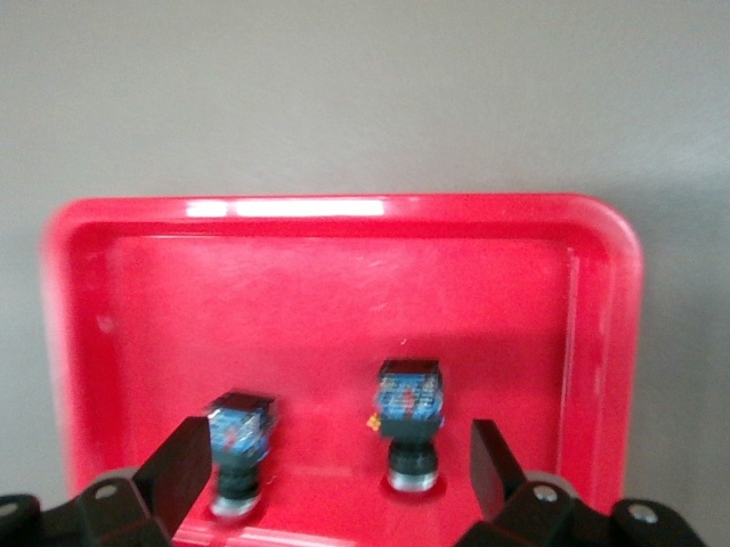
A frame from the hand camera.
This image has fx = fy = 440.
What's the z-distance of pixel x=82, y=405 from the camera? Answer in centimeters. I'd estimate 28.5 cm.
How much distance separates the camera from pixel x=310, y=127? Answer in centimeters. I'd estimate 25.4 cm.
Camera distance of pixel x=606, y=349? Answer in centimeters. Close to 21.7 cm.
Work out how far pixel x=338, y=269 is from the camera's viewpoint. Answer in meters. Approximately 0.263 m.
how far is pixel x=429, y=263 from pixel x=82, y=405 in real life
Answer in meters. It comes to 0.241 m.
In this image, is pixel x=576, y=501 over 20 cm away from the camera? no
